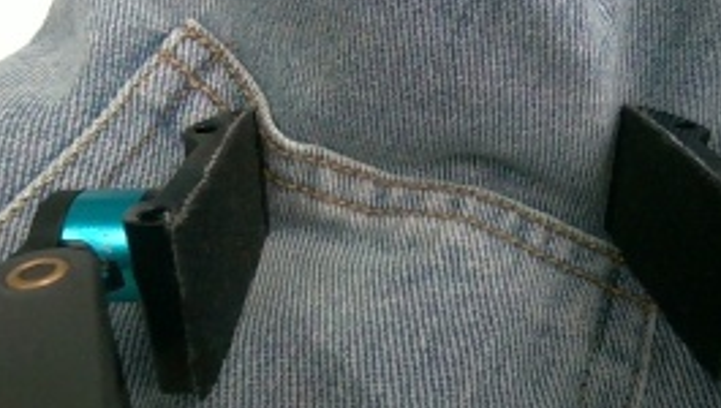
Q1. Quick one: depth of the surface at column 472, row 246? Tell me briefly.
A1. The depth is 9.1 centimetres.

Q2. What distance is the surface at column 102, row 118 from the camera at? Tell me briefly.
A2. I'd estimate 9.9 centimetres.

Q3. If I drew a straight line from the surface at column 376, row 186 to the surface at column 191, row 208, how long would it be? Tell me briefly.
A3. My estimate is 3.2 centimetres.

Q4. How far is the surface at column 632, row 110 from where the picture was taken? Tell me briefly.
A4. Close to 9.2 centimetres.

